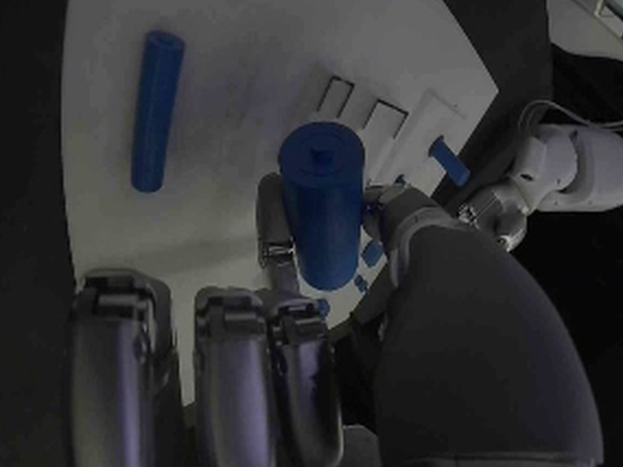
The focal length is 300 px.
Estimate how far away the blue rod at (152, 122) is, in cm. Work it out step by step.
Physical span ≈ 5.1 cm
Edges: (142, 190), (166, 33)
Span in pixels = √((166 - 142)² + (190 - 33)²) = 159 px
Distance = focal length × physical span / span in pixels = 300 × 5.1 / 159 = 9.6 cm
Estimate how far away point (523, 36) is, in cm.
26.9
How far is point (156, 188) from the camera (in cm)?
10.8
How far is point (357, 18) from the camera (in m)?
0.136
